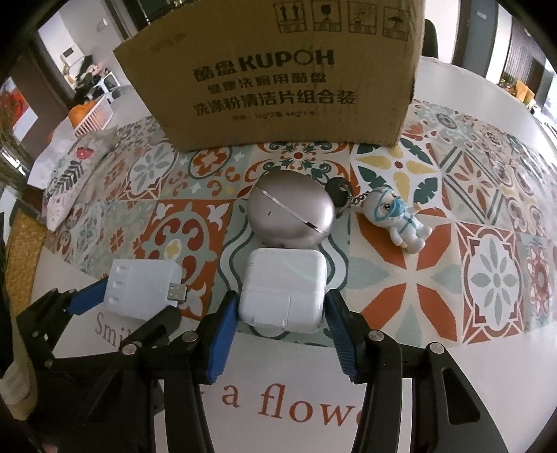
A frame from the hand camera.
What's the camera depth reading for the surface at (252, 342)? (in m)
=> The picture puts the surface at (252, 342) at a depth of 0.13 metres.
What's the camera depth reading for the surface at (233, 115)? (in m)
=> The picture puts the surface at (233, 115) at a depth of 0.16 metres.
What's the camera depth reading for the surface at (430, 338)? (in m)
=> The picture puts the surface at (430, 338) at a depth of 0.11 metres.
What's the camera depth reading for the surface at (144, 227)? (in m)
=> The picture puts the surface at (144, 227) at a depth of 0.18 metres.
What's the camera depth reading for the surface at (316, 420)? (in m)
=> The picture puts the surface at (316, 420) at a depth of 0.10 metres.
